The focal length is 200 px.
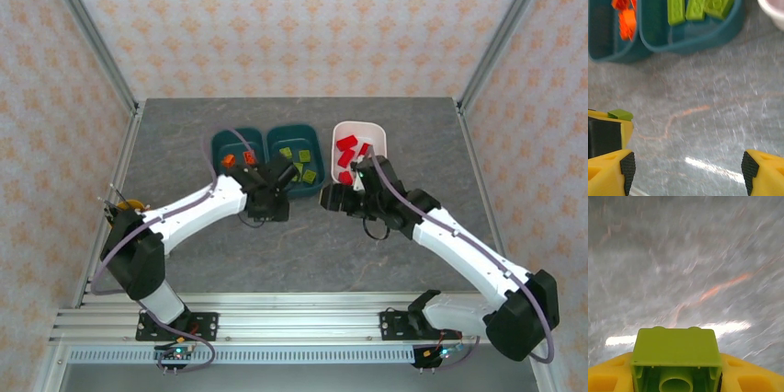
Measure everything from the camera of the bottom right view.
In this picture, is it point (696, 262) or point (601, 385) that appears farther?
point (696, 262)

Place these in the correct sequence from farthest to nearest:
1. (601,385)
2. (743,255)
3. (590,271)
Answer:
(743,255)
(590,271)
(601,385)

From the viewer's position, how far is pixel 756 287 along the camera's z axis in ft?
0.672

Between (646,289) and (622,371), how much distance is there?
11.9 cm

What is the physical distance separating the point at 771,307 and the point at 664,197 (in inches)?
5.90

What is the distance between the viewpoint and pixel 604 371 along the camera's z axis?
7.1 centimetres

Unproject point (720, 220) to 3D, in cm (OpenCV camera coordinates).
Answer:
(3.0, -6.6, 18.2)

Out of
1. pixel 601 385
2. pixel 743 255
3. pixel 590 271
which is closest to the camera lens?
pixel 601 385

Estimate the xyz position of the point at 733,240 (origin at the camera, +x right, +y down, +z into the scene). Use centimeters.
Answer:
(4.3, -5.0, 18.9)

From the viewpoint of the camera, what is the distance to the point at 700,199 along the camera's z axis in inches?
6.88

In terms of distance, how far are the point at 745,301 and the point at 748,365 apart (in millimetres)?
132

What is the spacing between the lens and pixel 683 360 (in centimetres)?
7.1

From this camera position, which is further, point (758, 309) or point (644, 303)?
point (758, 309)

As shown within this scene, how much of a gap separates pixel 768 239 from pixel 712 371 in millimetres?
158

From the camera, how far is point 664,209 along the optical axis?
0.562ft

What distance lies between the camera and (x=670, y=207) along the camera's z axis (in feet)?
0.564

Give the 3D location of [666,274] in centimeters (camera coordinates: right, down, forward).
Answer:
(-1.8, -1.8, 18.5)

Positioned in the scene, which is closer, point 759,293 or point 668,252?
point 668,252

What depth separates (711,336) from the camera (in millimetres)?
82

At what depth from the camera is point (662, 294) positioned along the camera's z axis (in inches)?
7.45

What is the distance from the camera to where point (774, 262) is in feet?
0.661

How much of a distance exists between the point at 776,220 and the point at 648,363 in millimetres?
181

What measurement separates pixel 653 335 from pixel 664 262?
112 mm
